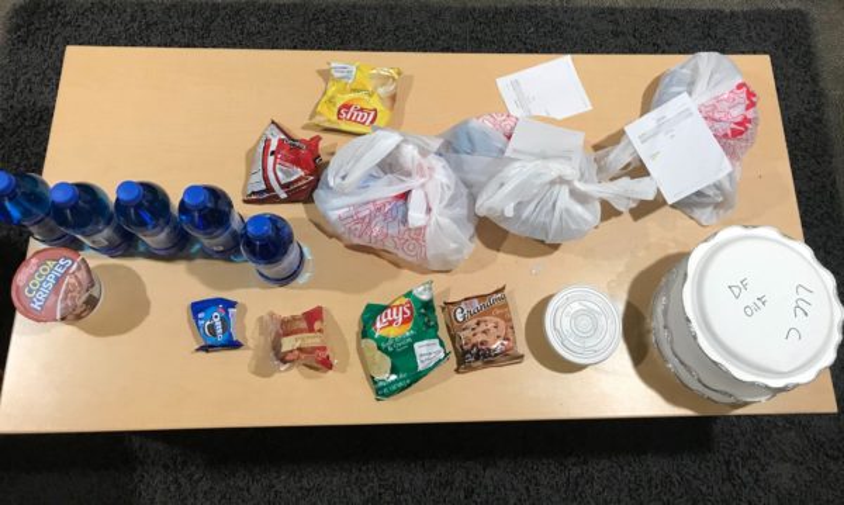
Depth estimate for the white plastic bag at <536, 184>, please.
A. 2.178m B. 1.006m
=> B
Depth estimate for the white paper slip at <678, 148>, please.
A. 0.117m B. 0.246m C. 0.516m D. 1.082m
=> D
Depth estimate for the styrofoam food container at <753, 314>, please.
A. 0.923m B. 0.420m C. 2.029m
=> A
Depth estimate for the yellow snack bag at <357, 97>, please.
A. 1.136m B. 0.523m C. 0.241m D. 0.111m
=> A
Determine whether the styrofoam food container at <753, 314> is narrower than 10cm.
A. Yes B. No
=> B
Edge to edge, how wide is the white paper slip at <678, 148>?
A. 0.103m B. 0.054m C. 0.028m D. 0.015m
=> A
